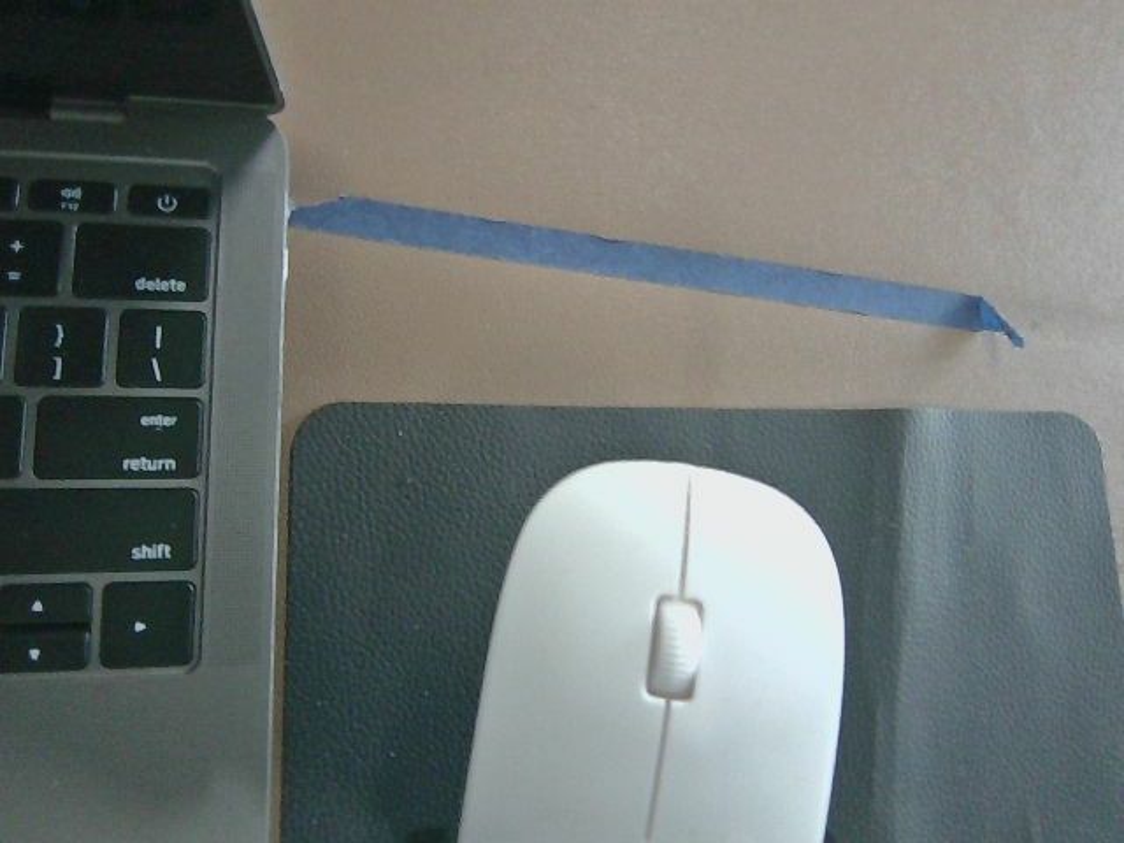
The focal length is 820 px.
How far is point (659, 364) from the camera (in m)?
0.200
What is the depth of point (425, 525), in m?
0.183
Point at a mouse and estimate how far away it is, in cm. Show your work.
Location: (659, 650)
Edge pixels: (488, 648), (842, 666)
Apparent size = √((842 − 488)² + (666 − 648)²) = 354 px
Real size ≈ 5.7 cm
Depth = focal length × real size ÷ apparent size = 820 × 5.7 ÷ 354 = 13.2 cm
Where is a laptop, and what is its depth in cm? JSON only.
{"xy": [141, 353], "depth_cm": 17.0}
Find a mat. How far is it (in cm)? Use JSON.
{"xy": [986, 578], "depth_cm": 20.6}
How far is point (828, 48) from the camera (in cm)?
22.3
